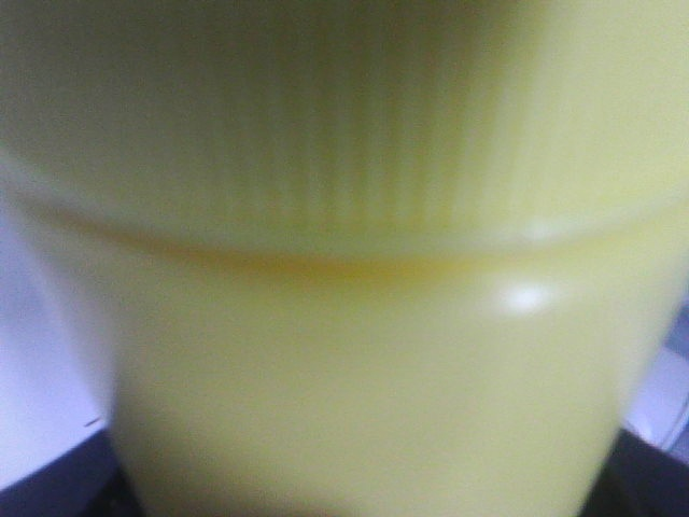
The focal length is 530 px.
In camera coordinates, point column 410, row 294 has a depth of 6.4 cm.
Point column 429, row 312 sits 6.3 cm from the camera.
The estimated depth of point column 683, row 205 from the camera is 10.5 cm.
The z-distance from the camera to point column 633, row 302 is 9.2 cm.
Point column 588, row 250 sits 8.8 cm from the camera.
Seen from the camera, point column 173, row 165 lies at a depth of 7.7 cm.
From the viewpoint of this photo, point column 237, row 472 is 7.1 cm away.
